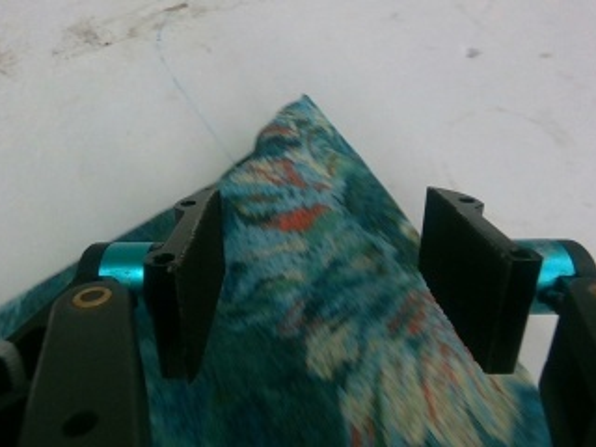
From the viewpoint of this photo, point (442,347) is 4.6 in away.
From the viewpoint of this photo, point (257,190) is 5.4 in away.
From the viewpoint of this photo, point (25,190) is 5.3 in away.
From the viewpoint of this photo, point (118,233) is 5.1 in away.
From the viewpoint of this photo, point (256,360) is 4.5 in away.
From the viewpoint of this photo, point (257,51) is 6.5 in away.
